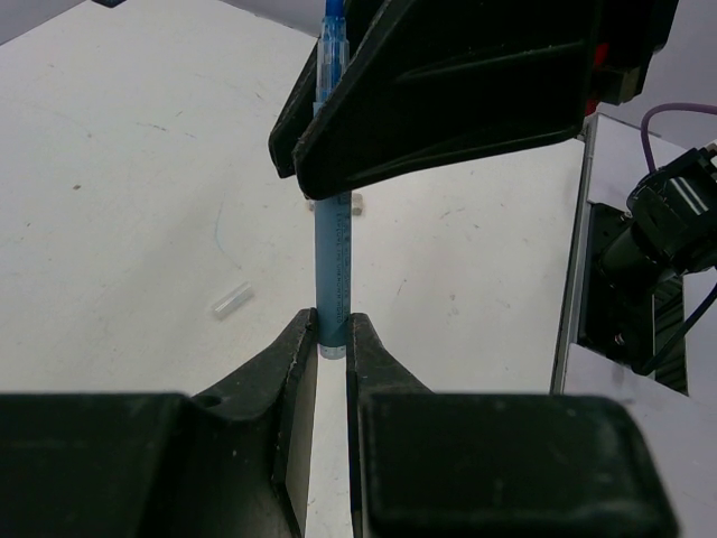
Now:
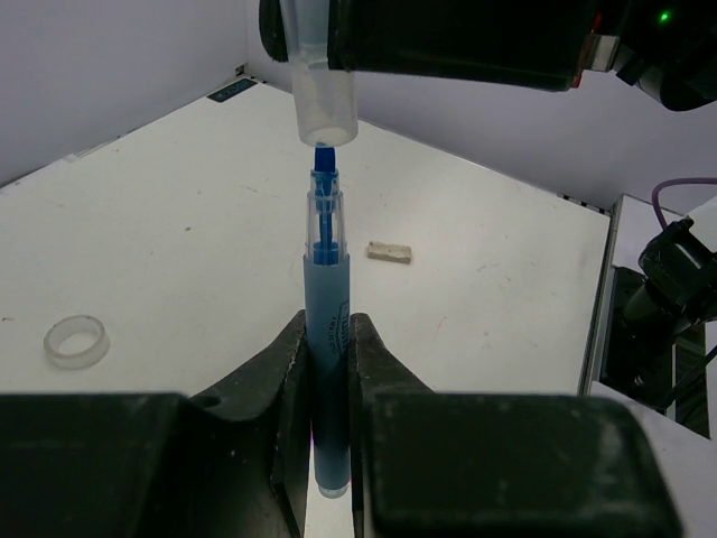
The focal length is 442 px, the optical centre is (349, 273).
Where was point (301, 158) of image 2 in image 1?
[223, 81]
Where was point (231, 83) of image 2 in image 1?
out of view
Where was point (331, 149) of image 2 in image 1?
moved
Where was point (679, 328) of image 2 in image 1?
[663, 278]
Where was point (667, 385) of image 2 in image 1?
[648, 345]
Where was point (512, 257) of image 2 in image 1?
[479, 198]
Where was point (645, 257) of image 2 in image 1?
[636, 196]
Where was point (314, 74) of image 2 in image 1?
moved
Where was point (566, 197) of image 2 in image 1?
hidden
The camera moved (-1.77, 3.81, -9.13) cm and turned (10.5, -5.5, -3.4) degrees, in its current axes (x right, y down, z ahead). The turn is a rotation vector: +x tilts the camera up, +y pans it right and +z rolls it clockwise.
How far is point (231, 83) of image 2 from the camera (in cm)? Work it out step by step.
In image 1: out of view, so can't triangulate
Estimated depth ≈ 82.1 cm
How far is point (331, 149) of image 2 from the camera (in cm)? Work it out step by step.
In image 1: it moved, so can't triangulate
Estimated depth ≈ 9.2 cm
